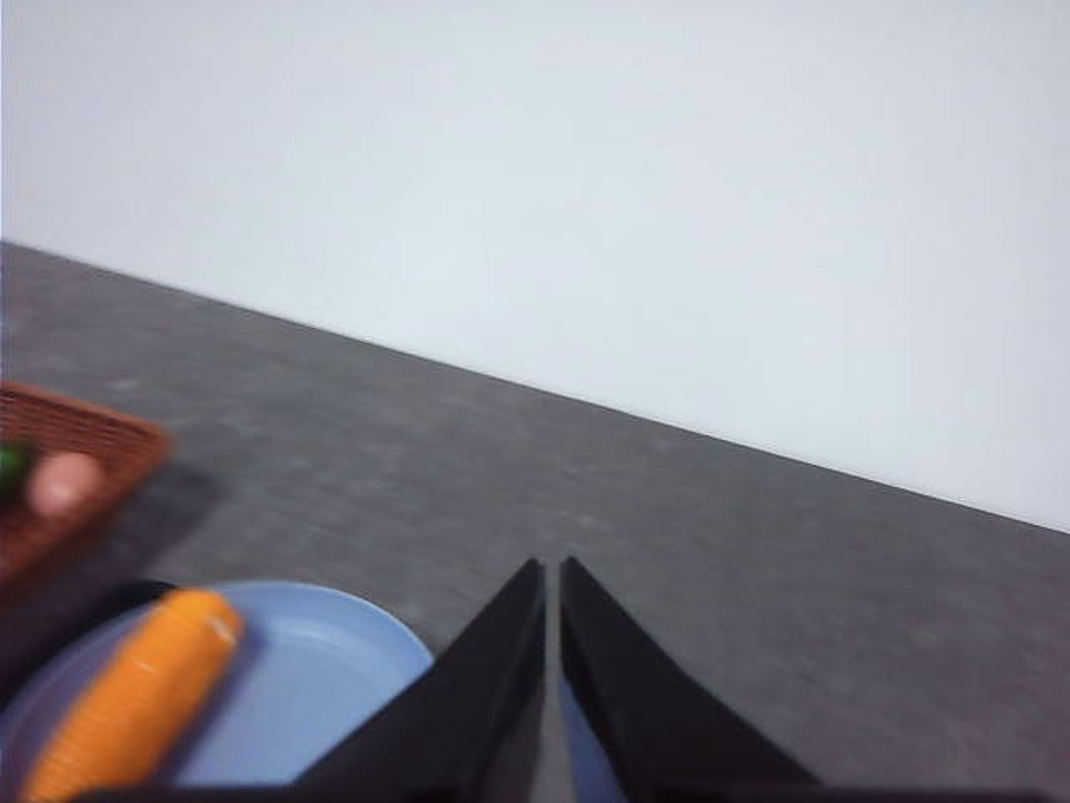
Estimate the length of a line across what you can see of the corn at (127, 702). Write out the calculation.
True span ~ 4.8 cm
Endpoints: (94, 676), (176, 742)
Span in the image = sqrt((176 - 94)**2 + (742 - 676)**2) = 105 px
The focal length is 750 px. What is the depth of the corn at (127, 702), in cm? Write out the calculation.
Depth = focal length * true span / span in the image = 750 * 4.8 / 105 = 34.3 cm
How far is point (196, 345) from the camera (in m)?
0.759
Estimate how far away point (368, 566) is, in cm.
51.5
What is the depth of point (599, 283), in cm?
72.5
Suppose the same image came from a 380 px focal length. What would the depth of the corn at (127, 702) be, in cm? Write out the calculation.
Depth = focal length * true span / span in the image = 380 * 4.8 / 105 = 17.4 cm
